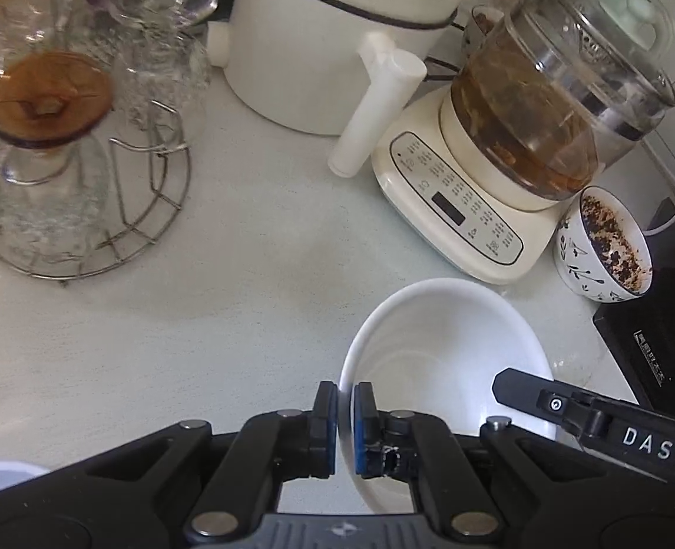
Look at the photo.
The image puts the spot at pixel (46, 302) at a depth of 230 millimeters.
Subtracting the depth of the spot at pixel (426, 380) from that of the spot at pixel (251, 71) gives 111 millimeters.
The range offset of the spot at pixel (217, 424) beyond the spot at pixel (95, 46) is 49 millimeters.
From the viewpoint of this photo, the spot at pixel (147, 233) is 272 millimeters away.
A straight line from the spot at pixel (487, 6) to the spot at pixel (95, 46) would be 498 millimeters long.
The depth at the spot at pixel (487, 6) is 484 millimeters.
